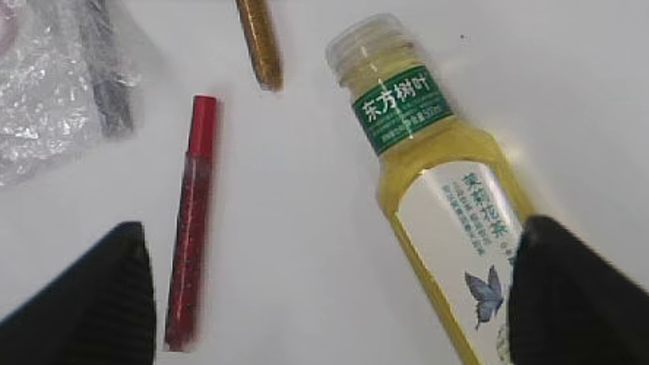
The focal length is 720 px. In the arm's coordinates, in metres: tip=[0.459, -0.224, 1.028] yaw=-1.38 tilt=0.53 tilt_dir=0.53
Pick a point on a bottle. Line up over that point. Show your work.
Bottle: at (453, 203)
Going straight down, the gripper lands at: (404, 179)
Offset right in the image ~ 0.021 m
Offset up in the image ~ -0.009 m
Image right, in the arm's axes = (cos(yaw), sin(yaw)) = (cos(-1.38), sin(-1.38)) = (0.190, -0.982)
Image up, in the arm's axes = (-sin(yaw), cos(yaw)) = (0.982, 0.190)
Move = offset right * image right + offset up * image up = 0.021 * (0.190, -0.982) + (-0.009) * (0.982, 0.190) = (-0.005, -0.022) m
Goal = tip + move = (0.459, -0.224) + (-0.005, -0.022) = (0.454, -0.246) m
Length of the move = sqrt((-0.005)**2 + (-0.022)**2) = 0.023 m
Lined up before the move (within 0.02 m)? 0.023 >= 0.02, so no
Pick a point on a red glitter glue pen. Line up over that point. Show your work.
Red glitter glue pen: at (196, 175)
Going straight down, the gripper lands at: (404, 179)
Offset right in the image ~ -0.111 m
Offset up in the image ~ -0.001 m
Image right, in the arm's axes = (cos(yaw), sin(yaw)) = (cos(-1.38), sin(-1.38)) = (0.190, -0.982)
Image up, in the arm's axes = (-sin(yaw), cos(yaw)) = (0.982, 0.190)
Move = offset right * image right + offset up * image up = -0.111 * (0.190, -0.982) + (-0.001) * (0.982, 0.190) = (-0.022, 0.109) m
Goal = tip + move = (0.459, -0.224) + (-0.022, 0.109) = (0.437, -0.115) m
Length of the move = sqrt((-0.022)**2 + 0.109**2) = 0.111 m
Lined up before the move (within 0.02 m)? 0.111 >= 0.02, so no
